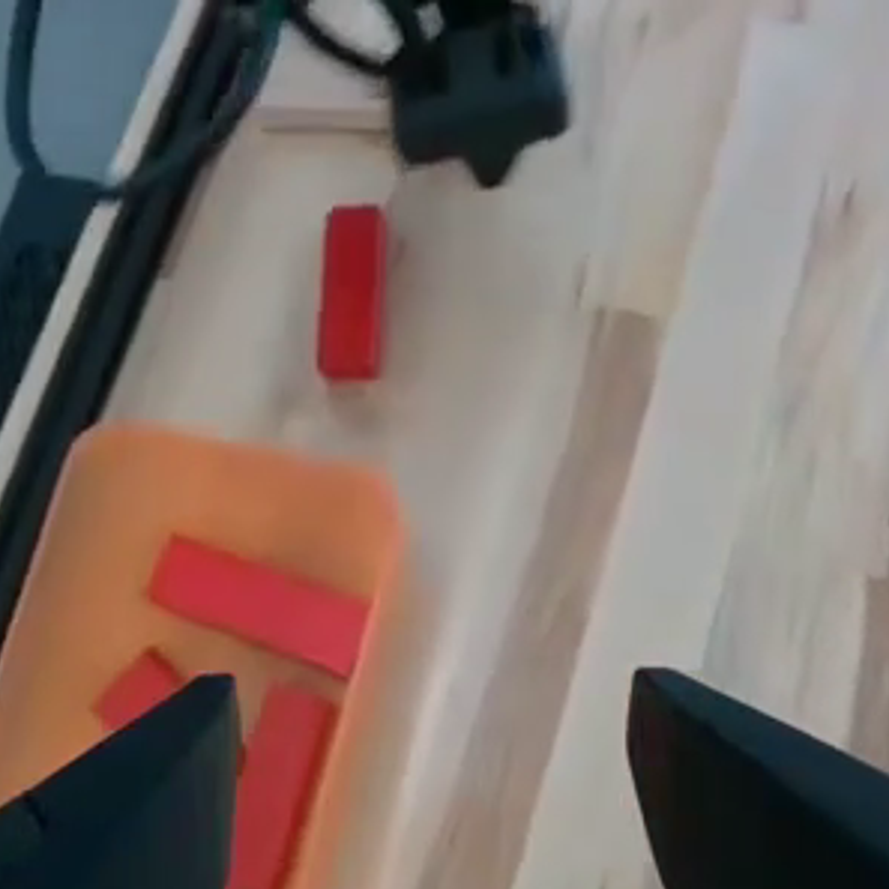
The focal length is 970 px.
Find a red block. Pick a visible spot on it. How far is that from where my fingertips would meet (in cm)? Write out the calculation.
Where the fingertips would meet: at (432, 718), depth ≈ 11.0 cm
Red block: at (234, 597), depth ≈ 38.2 cm
Forward = object depth - fingertip depth = 38.2 - 11.0 = 27.2 cm
Right of the fingertips ≈ -5.2 cm
Down from the fingertips ≈ 0.0 cm
Total distance = √(forward² + right² + down²) = √(27.2² + (-5.2)² + 0.0²) = 27.7 cm
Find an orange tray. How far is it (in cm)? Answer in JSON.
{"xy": [288, 510], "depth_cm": 38.0}
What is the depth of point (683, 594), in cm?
36.4
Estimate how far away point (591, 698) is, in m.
0.361
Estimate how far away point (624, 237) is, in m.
0.407
